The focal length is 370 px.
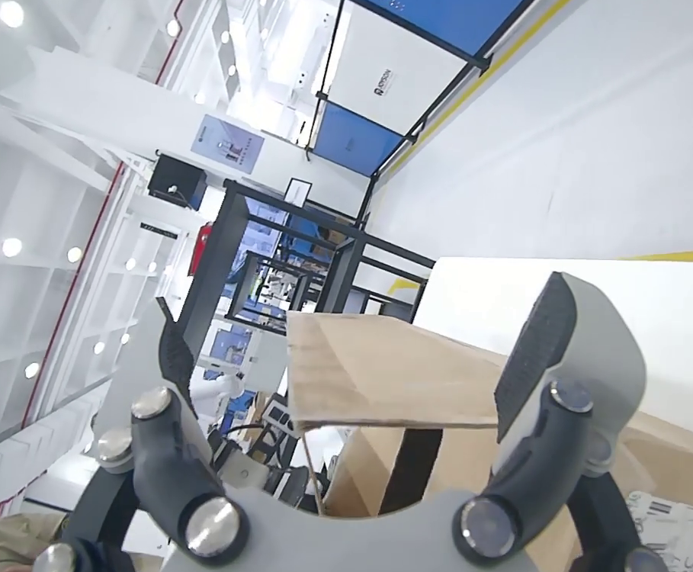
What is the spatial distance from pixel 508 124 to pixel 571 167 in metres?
0.75

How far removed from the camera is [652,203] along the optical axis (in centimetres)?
96.1

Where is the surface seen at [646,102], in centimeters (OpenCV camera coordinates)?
(96.1, -58.0, 106.5)

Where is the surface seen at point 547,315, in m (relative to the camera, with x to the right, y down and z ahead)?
(0.047, 0.008, 0.086)

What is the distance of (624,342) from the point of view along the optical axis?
74mm

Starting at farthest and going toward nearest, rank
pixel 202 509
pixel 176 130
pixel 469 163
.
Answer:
pixel 176 130 > pixel 469 163 > pixel 202 509

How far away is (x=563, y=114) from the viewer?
149.7cm

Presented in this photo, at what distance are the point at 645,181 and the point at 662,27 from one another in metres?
0.60

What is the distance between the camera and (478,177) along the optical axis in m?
2.12

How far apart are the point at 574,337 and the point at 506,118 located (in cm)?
232.5

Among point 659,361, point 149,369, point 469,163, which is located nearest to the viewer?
point 149,369

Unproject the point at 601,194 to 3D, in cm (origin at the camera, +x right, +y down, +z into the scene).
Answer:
(84.5, -29.3, 116.0)

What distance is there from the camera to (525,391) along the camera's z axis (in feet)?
0.27

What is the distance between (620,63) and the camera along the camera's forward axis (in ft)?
4.02

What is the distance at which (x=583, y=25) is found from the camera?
1.53 metres

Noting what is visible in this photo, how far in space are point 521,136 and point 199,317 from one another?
5.620 feet

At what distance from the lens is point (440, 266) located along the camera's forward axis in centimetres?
75.2

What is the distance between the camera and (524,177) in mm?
1653

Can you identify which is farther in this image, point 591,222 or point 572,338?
point 591,222

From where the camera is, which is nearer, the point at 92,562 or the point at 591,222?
the point at 92,562

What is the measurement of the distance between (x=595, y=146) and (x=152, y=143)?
4.04 m

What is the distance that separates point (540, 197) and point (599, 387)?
1.65 metres

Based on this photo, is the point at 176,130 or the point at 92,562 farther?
the point at 176,130
